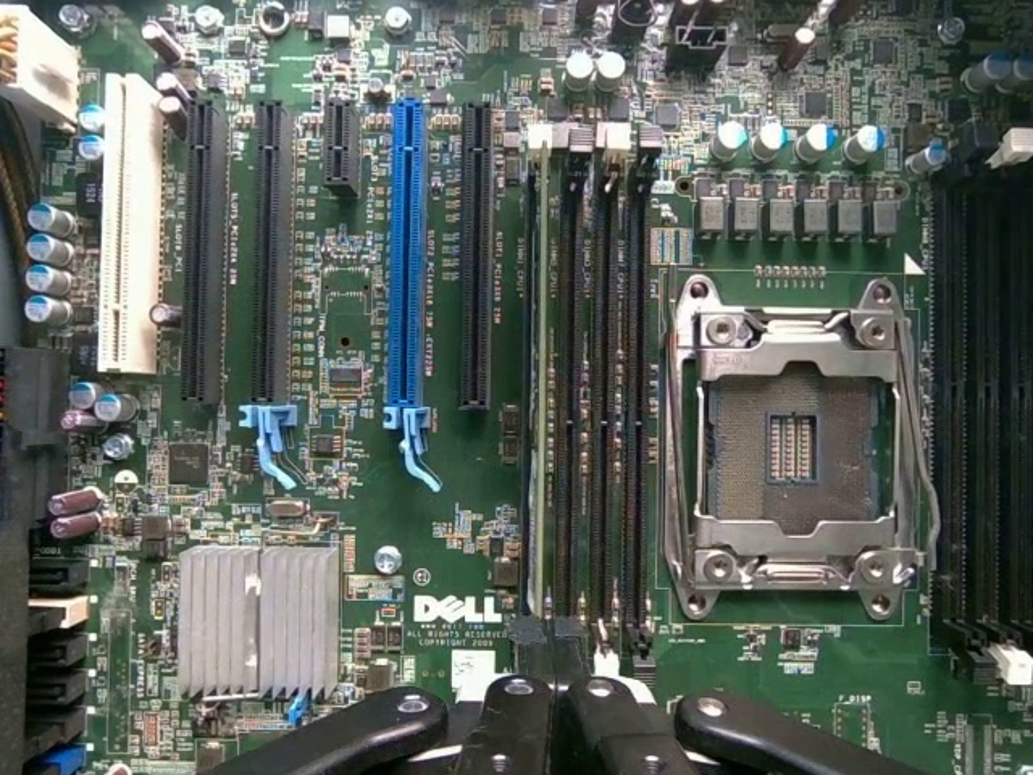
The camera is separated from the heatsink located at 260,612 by 7.3 inches.
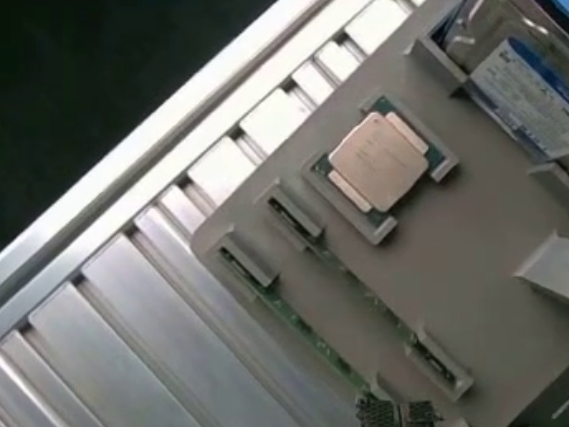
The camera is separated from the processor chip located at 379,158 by 13.6 inches.
